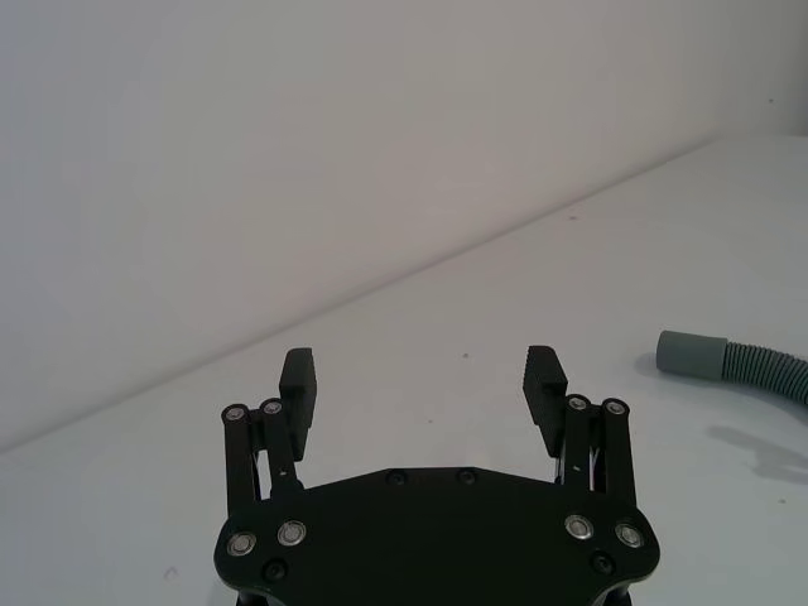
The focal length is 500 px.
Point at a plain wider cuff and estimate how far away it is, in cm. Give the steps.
Pixel: (693, 352)
Edges: (687, 375), (693, 335)
Size in pixels = sqrt((693 - 687)^2 + (375 - 335)^2) = 40 px
Physical size ≈ 3.0 cm
Distance = focal length * physical size / size in pixels = 500 * 3.0 / 40 = 37.5 cm
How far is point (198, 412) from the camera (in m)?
0.426
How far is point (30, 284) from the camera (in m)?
0.365
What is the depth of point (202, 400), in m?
0.439
